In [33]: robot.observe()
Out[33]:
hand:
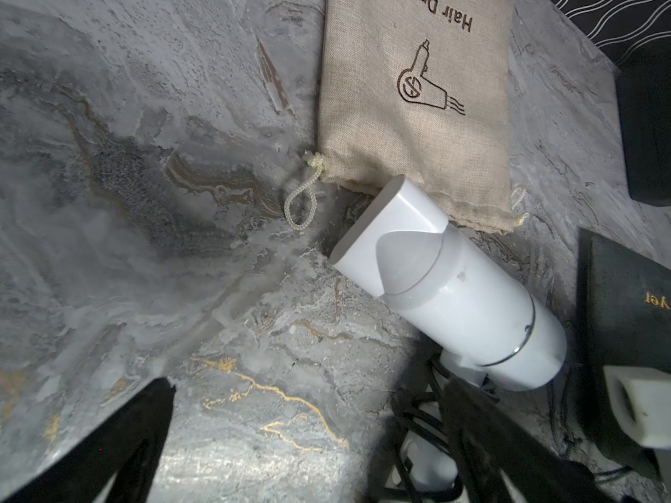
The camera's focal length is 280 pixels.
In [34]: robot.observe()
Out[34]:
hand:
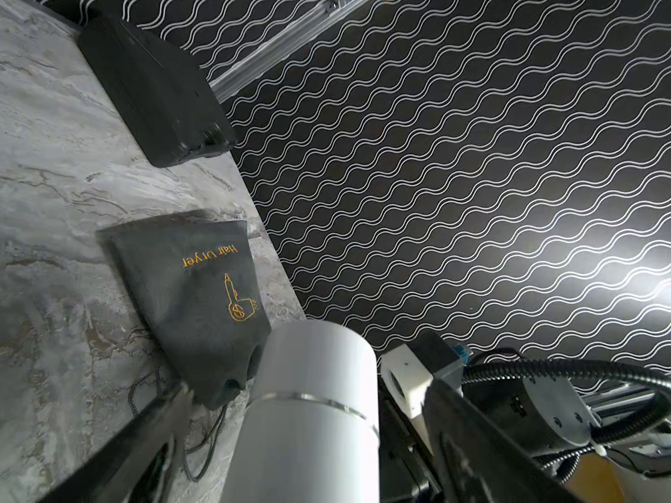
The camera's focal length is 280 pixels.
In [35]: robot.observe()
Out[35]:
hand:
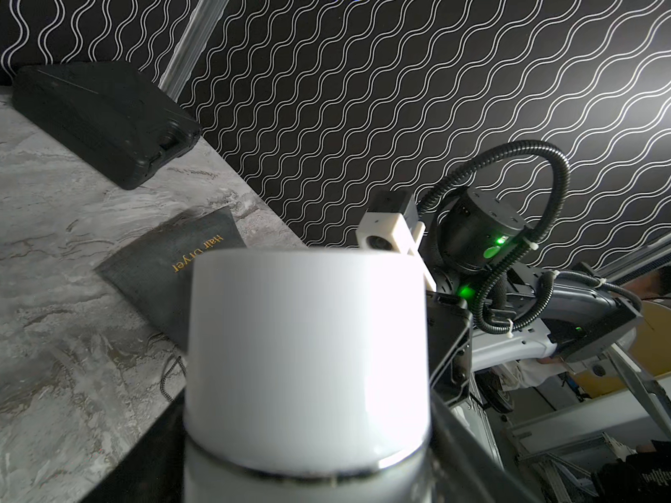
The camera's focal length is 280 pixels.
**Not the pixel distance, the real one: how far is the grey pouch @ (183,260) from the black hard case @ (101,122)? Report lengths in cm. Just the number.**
22.7

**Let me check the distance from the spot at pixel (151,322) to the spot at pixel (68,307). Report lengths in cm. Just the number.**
8.3

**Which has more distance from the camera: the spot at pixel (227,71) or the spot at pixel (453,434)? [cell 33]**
spot at pixel (227,71)

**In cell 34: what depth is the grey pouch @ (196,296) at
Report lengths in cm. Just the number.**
32.1

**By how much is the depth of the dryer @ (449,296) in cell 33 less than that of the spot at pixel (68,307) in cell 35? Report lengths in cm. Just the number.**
11.5

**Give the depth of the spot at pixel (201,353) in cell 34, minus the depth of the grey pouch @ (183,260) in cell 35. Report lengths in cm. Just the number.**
-7.3

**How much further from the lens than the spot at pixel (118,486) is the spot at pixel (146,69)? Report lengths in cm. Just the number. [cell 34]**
29.4

